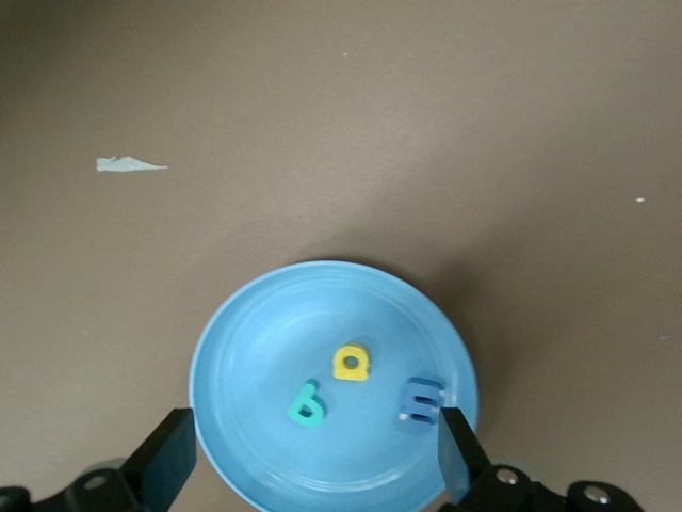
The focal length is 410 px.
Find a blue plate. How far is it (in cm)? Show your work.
Pixel: (271, 340)
Edges: (190, 386), (475, 386)
Size in the image = 475 − 190 = 285 px
Actual size ≈ 19.5 cm
Distance = focal length × actual size / size in the image = 410 × 19.5 / 285 = 28.1 cm
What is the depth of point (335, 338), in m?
0.292
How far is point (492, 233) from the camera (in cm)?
27.9
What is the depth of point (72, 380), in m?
0.327
